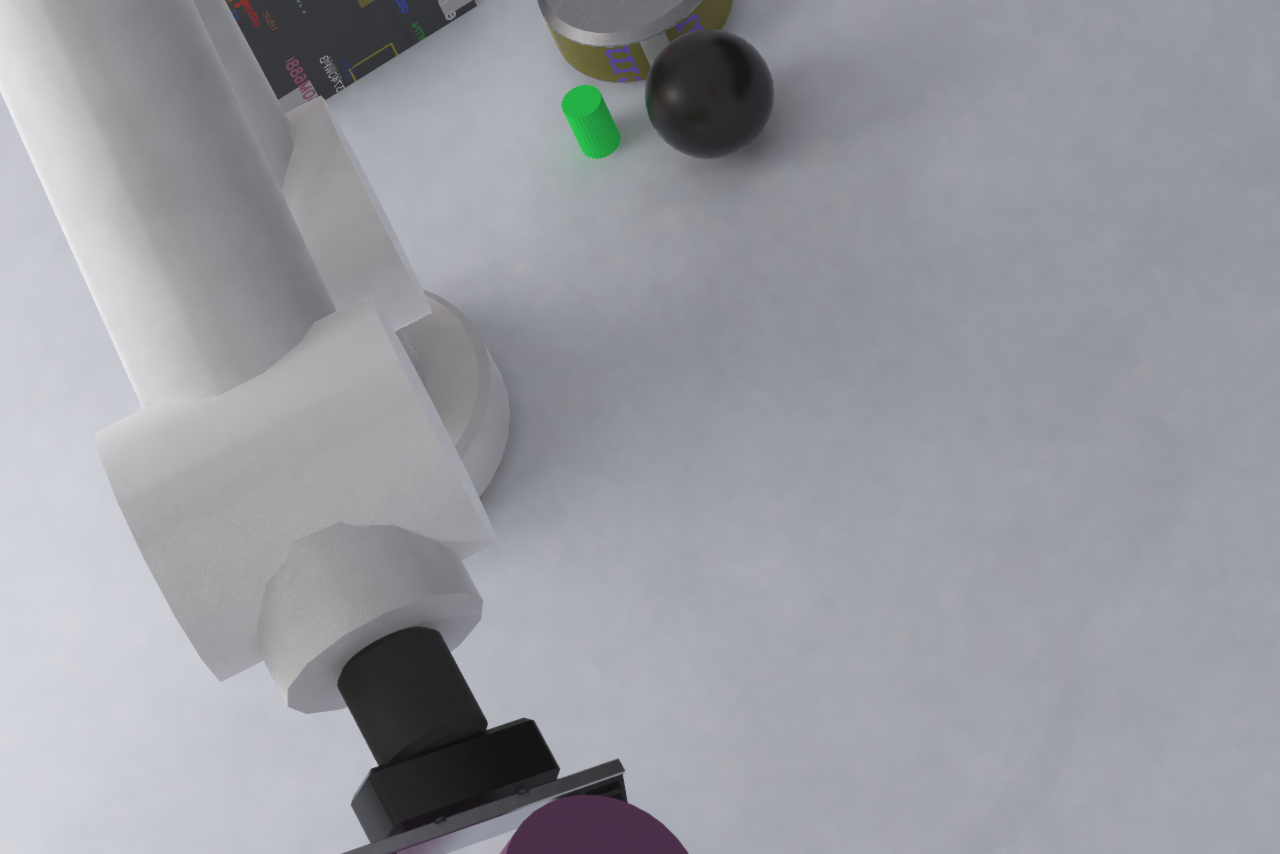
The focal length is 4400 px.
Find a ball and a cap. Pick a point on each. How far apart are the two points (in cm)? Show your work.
Ball: pixel (709, 94), depth ≈ 189.2 cm
Cap: pixel (591, 121), depth ≈ 193.5 cm
Gap across the image ≈ 5.2 cm
Depth gap = 193.5 − 189.2 = 4.3 cm
Total distance = √(gap across the image² + depth gap²) = √(5.2² + 4.3²) = 6.7 cm
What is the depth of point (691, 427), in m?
1.856
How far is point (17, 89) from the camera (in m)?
1.569
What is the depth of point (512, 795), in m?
1.504
